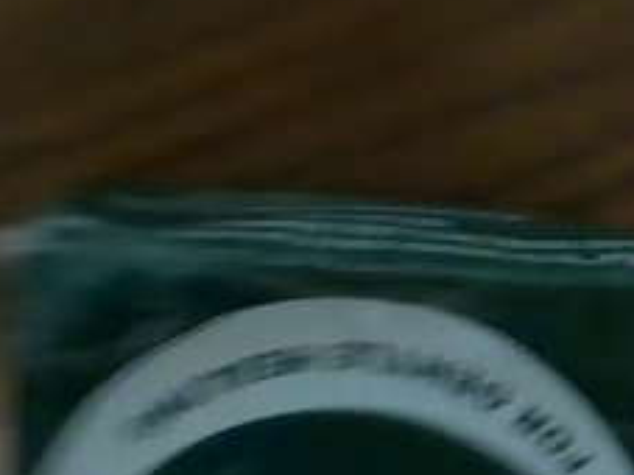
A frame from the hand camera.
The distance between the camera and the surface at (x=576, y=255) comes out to nine centimetres.
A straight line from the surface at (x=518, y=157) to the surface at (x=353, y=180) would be two centimetres long.
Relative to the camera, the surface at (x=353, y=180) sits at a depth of ten centimetres.
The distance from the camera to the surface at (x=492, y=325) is eight centimetres.
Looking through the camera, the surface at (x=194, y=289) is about eight centimetres away.
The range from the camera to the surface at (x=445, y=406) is eight centimetres.
